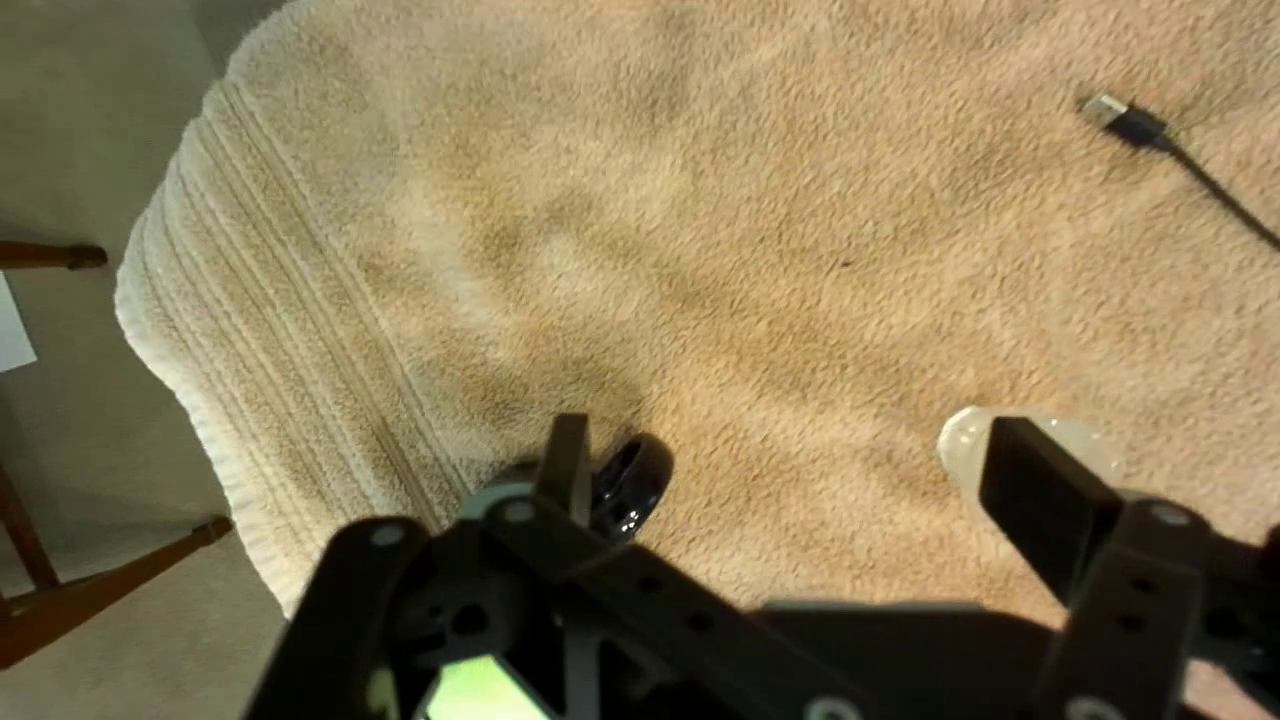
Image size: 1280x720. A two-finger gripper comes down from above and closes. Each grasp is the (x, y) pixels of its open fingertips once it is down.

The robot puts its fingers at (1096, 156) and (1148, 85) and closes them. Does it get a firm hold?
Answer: Yes

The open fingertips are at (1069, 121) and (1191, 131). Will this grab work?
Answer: No

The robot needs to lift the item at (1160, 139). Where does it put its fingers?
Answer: [[1109, 163], [1156, 95]]

